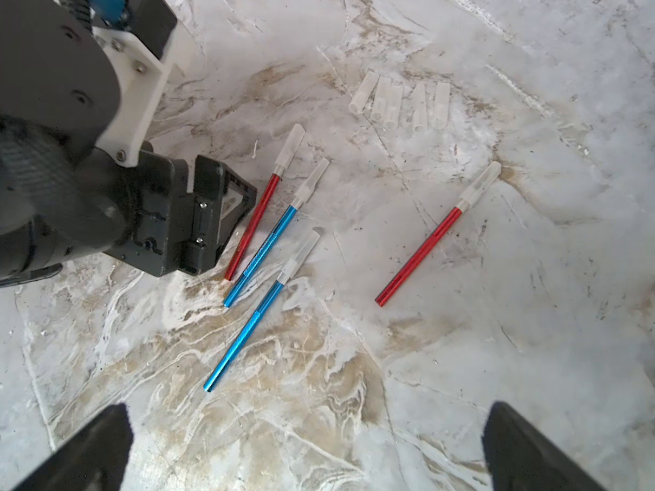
Query: With a barrier placed midway between the translucent white cap @ (x=469, y=197) and the translucent whitish cap @ (x=299, y=256), which side of it in the image, left or right, would the arm reach to grab the translucent whitish cap @ (x=299, y=256)?
Result: Left
Query: If this photo were flipped top-to-bottom, would the translucent whitish cap @ (x=299, y=256) be to the left or right of the translucent white cap @ (x=469, y=197)?
Result: Left
